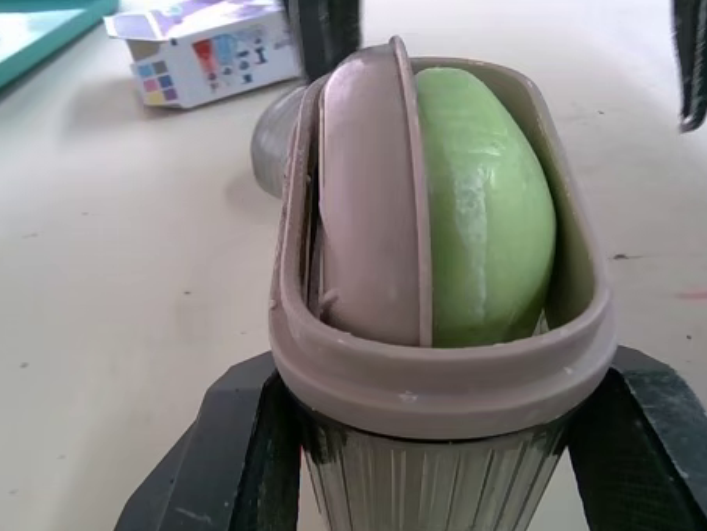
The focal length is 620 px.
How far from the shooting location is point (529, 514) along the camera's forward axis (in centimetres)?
9.4

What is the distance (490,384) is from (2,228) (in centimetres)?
23.5

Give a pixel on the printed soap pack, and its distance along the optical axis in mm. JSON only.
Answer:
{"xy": [205, 58], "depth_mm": 307}

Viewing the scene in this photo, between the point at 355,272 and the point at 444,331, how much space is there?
0.040 feet

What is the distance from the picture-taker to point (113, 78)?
0.357 meters

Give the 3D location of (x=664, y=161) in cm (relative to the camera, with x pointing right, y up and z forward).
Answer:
(12.2, 4.1, 23.6)

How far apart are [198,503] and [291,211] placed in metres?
0.038

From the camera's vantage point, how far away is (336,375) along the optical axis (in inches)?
2.62

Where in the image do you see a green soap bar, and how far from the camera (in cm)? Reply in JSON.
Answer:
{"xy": [484, 216], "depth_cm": 6.9}

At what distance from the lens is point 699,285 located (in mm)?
180

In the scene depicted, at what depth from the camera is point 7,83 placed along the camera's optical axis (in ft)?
1.203

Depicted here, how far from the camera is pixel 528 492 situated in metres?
0.084

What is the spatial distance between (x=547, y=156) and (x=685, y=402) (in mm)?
37

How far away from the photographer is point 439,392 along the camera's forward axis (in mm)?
63

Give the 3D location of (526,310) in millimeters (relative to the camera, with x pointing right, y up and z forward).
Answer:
(21, -5, 72)

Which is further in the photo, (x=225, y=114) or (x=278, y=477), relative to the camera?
(x=225, y=114)

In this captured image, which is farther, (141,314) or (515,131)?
(141,314)

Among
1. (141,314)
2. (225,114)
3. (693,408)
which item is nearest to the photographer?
(693,408)

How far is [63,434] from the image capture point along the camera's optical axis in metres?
0.158
